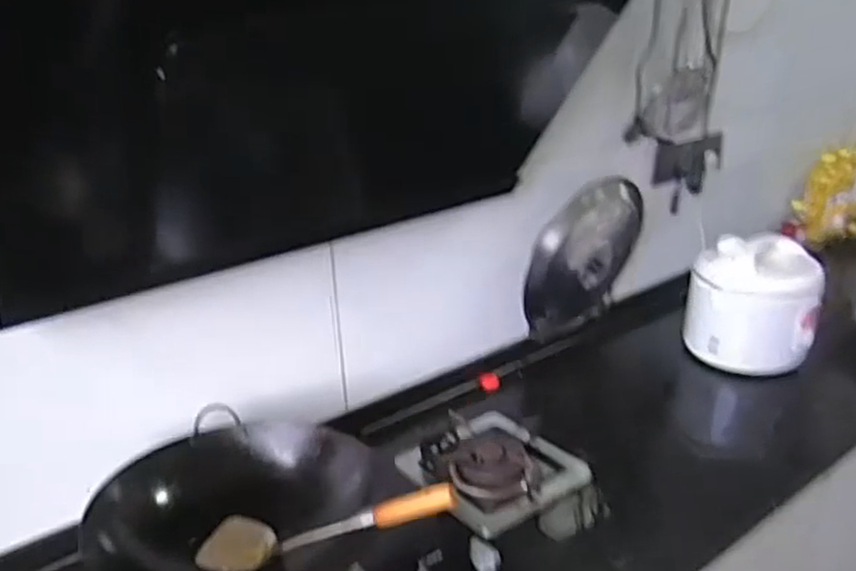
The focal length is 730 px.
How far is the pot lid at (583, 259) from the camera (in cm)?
150.1
